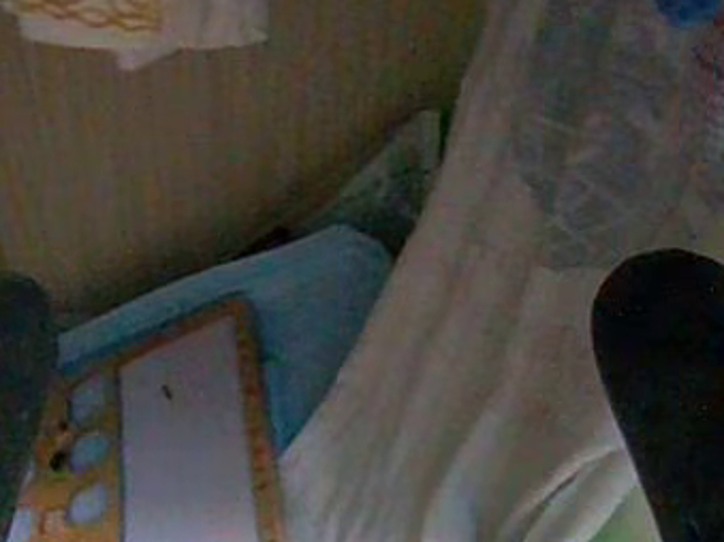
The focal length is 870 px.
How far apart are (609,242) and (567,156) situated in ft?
0.11

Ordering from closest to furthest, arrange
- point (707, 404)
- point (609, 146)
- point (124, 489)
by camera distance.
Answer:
point (707, 404), point (609, 146), point (124, 489)

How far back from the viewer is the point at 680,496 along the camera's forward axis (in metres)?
0.09

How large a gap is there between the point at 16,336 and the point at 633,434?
0.214 feet

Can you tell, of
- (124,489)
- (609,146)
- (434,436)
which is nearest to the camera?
(609,146)

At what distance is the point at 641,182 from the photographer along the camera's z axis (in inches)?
10.66

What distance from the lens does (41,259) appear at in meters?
0.57

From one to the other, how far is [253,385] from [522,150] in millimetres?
257

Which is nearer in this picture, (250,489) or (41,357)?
(41,357)

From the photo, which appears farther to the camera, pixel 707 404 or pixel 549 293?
pixel 549 293

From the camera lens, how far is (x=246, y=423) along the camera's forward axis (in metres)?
0.51

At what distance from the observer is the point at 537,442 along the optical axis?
1.060ft

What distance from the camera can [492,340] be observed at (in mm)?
347

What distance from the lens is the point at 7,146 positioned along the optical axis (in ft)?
1.67

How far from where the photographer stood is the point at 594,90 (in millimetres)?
284

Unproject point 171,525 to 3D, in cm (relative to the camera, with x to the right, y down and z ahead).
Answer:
(-10.6, 14.3, 47.9)

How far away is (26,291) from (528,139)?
251 mm

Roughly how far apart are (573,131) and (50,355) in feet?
0.77

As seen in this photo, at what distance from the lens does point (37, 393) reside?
3.53 inches

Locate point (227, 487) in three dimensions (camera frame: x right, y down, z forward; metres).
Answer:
(-0.076, 0.122, 0.484)

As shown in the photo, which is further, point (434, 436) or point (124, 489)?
point (124, 489)

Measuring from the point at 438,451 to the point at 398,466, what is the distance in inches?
1.36

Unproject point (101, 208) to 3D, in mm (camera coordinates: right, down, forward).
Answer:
(-167, -40, 545)
